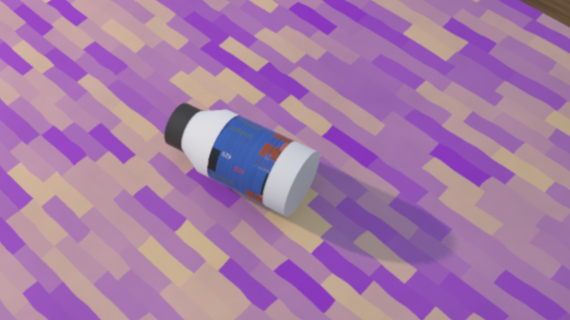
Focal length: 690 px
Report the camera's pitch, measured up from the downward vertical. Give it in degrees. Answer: 32
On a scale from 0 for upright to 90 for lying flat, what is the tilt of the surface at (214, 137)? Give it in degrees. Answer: 69
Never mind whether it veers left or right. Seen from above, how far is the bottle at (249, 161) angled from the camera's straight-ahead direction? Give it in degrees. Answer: 59
